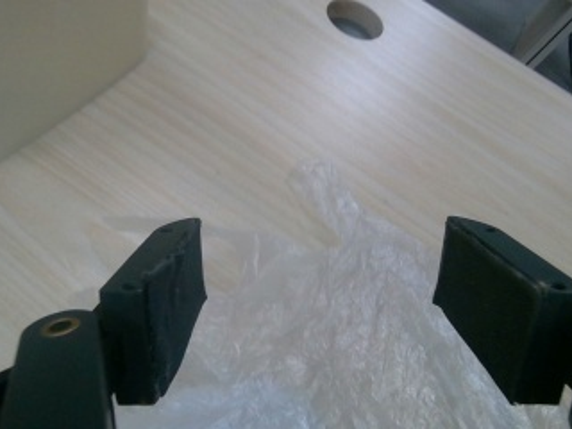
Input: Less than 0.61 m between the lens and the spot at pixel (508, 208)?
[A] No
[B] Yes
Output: [B] Yes
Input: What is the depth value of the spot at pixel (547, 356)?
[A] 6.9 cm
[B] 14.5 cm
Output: [A] 6.9 cm
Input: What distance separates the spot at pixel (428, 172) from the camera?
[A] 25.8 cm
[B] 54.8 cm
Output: [A] 25.8 cm
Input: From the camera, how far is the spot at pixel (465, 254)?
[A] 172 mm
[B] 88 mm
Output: [B] 88 mm
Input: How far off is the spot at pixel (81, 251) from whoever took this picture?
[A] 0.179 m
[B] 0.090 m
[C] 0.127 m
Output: [A] 0.179 m
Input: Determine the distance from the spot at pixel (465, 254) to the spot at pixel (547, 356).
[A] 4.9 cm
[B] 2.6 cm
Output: [B] 2.6 cm
